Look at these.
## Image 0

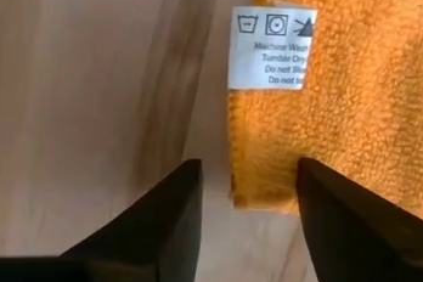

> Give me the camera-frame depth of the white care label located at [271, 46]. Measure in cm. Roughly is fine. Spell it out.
ten centimetres
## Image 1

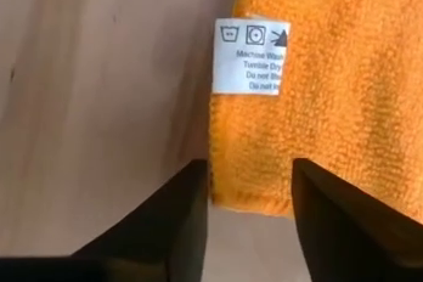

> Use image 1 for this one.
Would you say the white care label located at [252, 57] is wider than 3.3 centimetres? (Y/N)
N
